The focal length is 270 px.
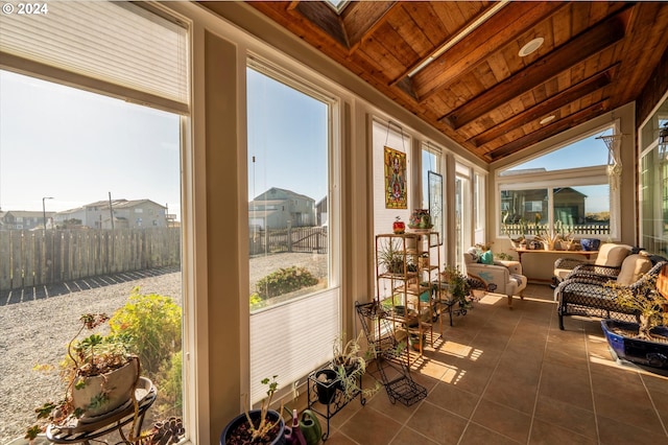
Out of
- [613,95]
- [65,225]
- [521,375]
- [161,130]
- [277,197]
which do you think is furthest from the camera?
[613,95]

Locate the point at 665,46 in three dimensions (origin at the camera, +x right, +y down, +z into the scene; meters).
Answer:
(3.75, -1.99, 3.04)

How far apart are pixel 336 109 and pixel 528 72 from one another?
2.48 m

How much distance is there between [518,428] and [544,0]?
3.04m

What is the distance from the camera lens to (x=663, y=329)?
256cm

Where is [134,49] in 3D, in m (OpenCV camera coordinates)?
(-0.95, -0.82, 1.28)

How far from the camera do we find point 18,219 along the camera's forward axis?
1.04m

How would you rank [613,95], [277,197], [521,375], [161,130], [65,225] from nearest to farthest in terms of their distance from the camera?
[65,225], [161,130], [277,197], [521,375], [613,95]

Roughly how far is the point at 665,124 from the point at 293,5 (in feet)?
14.1

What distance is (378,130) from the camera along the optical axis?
2.92 meters

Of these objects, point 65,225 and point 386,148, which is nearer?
point 65,225

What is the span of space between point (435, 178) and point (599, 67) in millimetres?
2352

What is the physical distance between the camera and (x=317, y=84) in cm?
217

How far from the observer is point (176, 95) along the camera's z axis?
1399mm

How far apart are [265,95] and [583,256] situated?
6.37 m

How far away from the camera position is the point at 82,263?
1.19 metres

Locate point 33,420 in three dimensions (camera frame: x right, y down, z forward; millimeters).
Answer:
(-1175, 774, 1052)

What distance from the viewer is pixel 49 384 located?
109 cm

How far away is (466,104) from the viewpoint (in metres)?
3.62

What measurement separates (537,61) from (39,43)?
411 centimetres

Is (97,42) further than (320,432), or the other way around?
(320,432)

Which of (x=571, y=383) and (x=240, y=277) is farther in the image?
(x=571, y=383)

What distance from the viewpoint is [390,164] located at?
3.05 metres
